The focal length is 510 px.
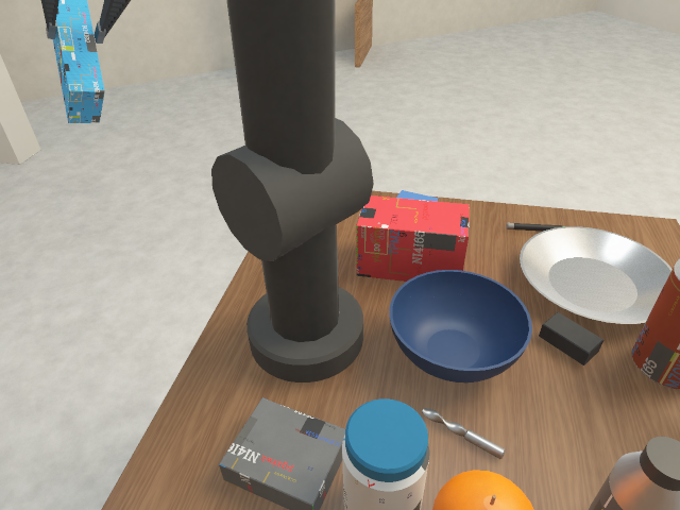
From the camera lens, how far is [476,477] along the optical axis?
366 mm

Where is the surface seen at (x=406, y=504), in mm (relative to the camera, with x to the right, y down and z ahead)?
(45, 170, 348)

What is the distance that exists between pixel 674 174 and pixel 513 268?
183.8 centimetres

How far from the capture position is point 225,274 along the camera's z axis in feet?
5.34

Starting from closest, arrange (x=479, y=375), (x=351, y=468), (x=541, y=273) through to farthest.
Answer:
(x=351, y=468), (x=479, y=375), (x=541, y=273)

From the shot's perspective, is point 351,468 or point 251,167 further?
point 251,167

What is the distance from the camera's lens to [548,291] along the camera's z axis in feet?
1.94

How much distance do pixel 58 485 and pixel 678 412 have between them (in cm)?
116.4

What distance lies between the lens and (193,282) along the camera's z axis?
160.4 centimetres

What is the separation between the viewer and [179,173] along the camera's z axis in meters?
2.15

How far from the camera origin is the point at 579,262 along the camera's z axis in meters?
0.64

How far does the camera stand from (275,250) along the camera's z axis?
40.3 cm

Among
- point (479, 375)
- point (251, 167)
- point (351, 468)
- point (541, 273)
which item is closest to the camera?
point (351, 468)

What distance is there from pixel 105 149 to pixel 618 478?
8.014 ft

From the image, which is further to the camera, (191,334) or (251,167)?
(191,334)

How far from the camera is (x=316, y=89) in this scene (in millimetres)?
354

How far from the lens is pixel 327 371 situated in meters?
0.50

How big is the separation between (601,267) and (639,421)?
221 mm

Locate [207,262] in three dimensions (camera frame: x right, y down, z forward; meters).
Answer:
(-0.435, 0.026, 1.677)

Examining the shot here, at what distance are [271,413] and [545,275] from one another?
0.37 meters

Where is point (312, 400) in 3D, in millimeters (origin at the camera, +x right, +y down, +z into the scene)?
(-26, 141, 496)

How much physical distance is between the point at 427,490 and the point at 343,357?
0.468 ft

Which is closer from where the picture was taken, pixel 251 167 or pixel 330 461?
pixel 251 167
